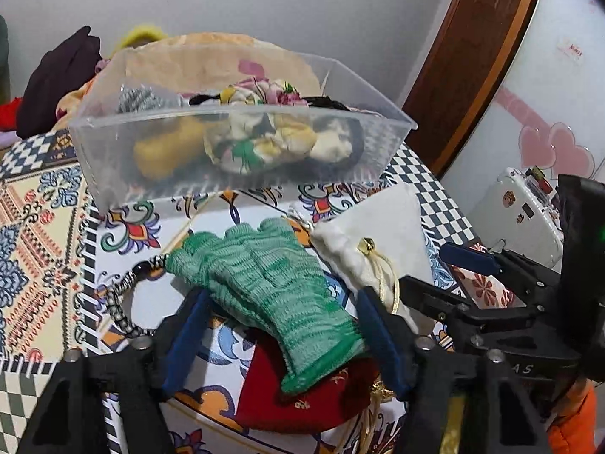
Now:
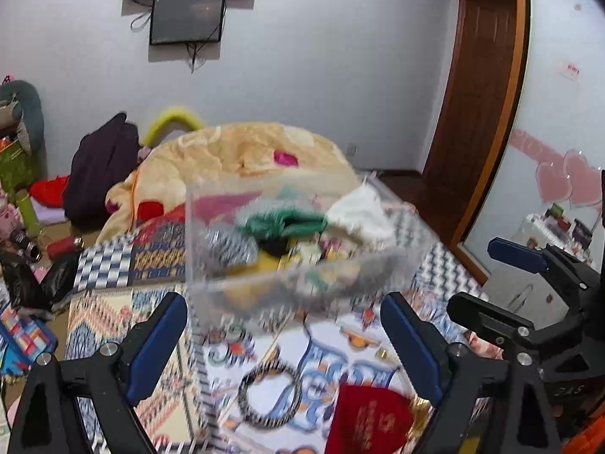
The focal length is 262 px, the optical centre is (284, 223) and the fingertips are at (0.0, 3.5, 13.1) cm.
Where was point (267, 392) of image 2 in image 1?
[167, 296]
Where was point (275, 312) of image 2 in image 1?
[196, 188]
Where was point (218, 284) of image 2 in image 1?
[106, 119]
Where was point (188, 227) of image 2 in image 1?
[97, 84]
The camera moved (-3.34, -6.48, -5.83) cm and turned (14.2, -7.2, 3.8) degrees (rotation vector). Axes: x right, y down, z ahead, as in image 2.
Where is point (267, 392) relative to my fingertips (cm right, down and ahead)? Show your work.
In image 1: (167, 296)
Lens distortion: too large to triangulate
Depth by eye ≈ 18.9 cm
Right of the camera ≈ -1.4 cm
Down from the camera ≈ 14.3 cm
From the fingertips = (right, down, depth) - fingertips = (-1.4, 14.3, 18.9) - (0.0, 3.5, 13.1) = (-1.4, 10.8, 5.8) cm
Between the fingers? no
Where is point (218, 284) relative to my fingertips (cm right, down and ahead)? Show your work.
In image 1: (106, 119)
Lens distortion: too large to triangulate
Depth by eye ≈ 18.8 cm
Right of the camera ≈ -4.9 cm
Down from the camera ≈ 4.6 cm
From the fingertips = (right, down, depth) - fingertips = (-4.9, 4.6, 18.8) - (0.0, 3.5, 13.1) = (-4.9, 1.1, 5.7) cm
Between the fingers? no
